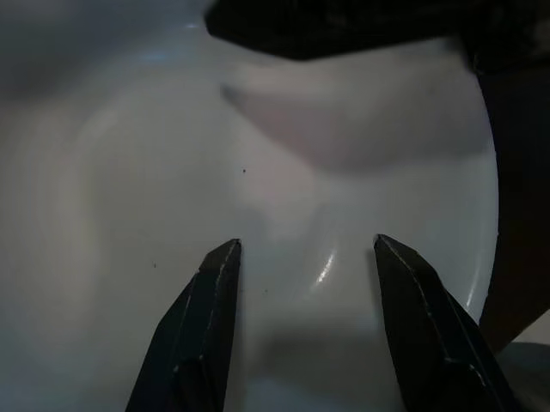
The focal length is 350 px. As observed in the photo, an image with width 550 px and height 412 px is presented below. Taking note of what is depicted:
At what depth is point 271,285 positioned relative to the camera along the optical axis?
4.53 inches

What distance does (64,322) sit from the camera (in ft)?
0.344

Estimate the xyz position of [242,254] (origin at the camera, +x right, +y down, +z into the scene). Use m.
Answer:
(-0.012, 0.016, 0.117)

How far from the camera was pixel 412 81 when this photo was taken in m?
0.110

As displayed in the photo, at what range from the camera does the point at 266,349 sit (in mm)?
104

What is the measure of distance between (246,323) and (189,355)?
43mm

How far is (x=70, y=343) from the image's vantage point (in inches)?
4.01

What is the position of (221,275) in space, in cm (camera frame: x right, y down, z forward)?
(-1.4, 1.7, 8.7)

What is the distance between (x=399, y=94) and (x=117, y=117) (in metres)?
0.095

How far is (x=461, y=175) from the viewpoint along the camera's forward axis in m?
0.108

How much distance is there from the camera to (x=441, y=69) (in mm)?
103

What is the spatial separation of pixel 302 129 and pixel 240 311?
2.50 inches

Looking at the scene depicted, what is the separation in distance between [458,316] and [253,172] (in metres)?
0.088

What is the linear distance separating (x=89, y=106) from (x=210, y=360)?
0.309ft

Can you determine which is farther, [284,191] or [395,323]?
[284,191]

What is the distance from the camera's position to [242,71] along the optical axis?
0.129m

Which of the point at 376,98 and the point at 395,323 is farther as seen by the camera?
the point at 376,98

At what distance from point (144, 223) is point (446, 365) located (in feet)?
0.318

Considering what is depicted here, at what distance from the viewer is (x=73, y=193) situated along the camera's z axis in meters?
0.114

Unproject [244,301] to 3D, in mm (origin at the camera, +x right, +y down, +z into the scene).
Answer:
(-11, 30, 111)
